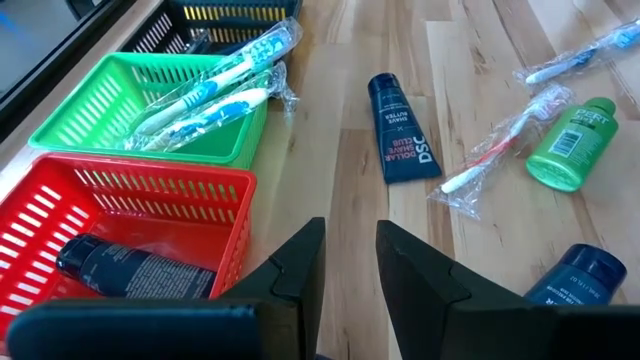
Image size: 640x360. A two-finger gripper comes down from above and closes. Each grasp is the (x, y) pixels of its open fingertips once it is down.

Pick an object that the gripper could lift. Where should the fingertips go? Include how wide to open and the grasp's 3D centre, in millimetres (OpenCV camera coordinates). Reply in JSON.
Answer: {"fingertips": [[534, 126], [613, 163]], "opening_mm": 60, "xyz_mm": [202, -31, 260]}

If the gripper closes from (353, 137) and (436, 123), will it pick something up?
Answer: Yes

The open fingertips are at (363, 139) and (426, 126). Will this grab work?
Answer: Yes

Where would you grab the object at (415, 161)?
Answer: [[362, 138], [426, 124]]

